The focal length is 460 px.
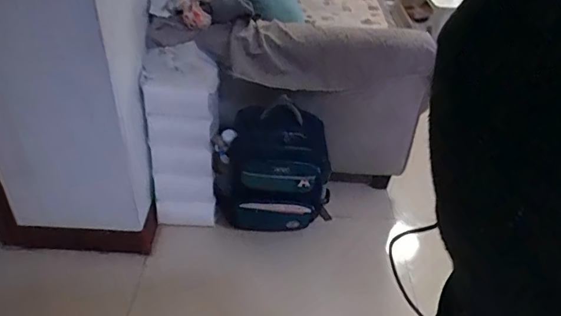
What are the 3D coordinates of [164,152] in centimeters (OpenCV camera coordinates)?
(-36.1, -1.6, 141.8)

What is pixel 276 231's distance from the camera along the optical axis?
1.553m

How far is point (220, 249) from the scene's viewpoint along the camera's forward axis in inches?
58.98

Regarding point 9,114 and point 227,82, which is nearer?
point 9,114

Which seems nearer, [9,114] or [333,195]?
[9,114]

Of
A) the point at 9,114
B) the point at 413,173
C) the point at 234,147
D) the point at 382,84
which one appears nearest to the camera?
the point at 9,114

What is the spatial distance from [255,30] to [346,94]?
34.2cm

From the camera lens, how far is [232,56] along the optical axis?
4.394 ft

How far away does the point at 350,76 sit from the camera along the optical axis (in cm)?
138.3

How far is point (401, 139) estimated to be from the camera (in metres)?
1.599

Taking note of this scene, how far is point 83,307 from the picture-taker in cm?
135.3

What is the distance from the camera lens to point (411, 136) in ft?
5.284

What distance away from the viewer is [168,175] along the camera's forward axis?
145.8 centimetres

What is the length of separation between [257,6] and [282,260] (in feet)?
2.788

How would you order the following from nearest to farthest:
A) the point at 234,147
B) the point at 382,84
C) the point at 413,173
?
the point at 234,147
the point at 382,84
the point at 413,173

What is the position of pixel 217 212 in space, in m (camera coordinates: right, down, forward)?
(-0.207, 0.180, 1.509)

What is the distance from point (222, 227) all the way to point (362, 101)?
620 millimetres

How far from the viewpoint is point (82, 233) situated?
134.6cm

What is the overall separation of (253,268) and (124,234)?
417 mm

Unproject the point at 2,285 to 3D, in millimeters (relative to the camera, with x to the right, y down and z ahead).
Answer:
(-882, 404, 1448)

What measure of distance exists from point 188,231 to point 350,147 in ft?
1.977

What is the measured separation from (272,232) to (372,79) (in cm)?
60.1

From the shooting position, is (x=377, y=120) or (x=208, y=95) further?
(x=377, y=120)
